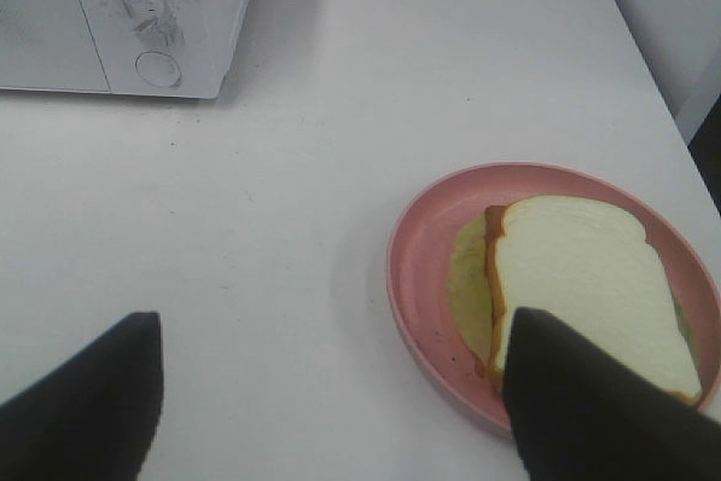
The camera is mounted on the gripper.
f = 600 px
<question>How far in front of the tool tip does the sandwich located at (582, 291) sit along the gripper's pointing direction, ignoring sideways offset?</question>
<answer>Approximately 20.1 centimeters</answer>
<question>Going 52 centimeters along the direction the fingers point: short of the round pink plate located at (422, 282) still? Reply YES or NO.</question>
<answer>NO</answer>
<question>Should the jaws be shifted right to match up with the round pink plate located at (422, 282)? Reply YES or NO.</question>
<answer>YES</answer>
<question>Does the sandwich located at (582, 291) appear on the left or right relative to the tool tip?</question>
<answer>Right</answer>
